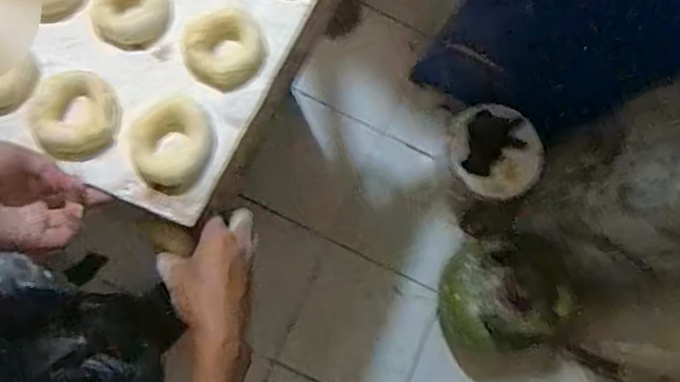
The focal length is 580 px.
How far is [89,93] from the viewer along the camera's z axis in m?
0.494

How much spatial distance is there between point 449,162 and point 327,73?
1.275 ft

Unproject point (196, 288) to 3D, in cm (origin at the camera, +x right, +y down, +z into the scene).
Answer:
(-11.6, 7.8, 47.8)

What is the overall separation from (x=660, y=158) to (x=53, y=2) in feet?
2.819

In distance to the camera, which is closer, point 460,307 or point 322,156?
point 460,307

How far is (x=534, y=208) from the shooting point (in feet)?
4.278

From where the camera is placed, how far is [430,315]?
141.6 centimetres

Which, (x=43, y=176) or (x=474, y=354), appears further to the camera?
(x=474, y=354)

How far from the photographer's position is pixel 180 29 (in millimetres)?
528

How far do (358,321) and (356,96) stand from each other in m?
0.557

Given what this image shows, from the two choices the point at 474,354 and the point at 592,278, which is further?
the point at 474,354

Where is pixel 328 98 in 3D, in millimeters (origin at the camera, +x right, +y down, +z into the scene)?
(-30, -241, 1493)

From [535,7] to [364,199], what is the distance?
60.5 cm

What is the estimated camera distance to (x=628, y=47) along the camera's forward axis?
1.155 metres

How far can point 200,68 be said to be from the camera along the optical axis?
0.520 meters

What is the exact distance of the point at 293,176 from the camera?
1.498 m

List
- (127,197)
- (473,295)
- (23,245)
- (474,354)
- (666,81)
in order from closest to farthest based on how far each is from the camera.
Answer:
(23,245) < (127,197) < (666,81) < (473,295) < (474,354)

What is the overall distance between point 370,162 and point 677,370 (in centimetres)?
78.2

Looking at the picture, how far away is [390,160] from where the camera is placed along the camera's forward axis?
57.64 inches

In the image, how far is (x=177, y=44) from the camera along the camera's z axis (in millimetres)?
525

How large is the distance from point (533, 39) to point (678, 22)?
0.294 metres

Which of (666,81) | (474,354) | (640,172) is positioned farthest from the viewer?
(474,354)

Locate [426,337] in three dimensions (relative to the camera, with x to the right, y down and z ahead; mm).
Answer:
(206, 346, 1412)
